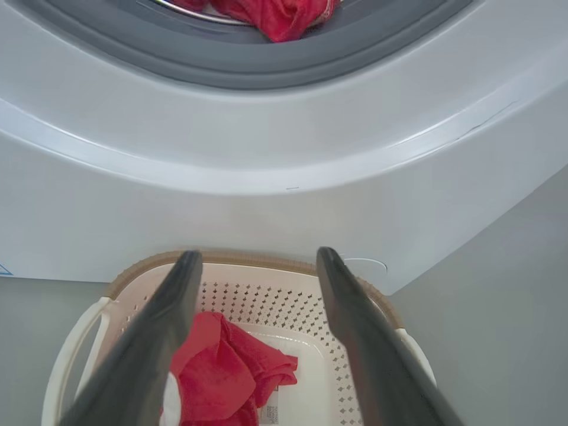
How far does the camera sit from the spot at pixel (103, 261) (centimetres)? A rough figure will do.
31 cm
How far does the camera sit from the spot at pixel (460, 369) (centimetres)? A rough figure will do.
42 cm
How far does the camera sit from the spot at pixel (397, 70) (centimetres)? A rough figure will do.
18 cm
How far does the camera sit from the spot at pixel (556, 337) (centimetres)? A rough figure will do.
50 cm
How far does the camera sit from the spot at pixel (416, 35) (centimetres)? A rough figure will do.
16 cm
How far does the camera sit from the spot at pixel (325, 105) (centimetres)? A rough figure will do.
20 cm
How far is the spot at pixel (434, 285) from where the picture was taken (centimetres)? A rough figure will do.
50 cm
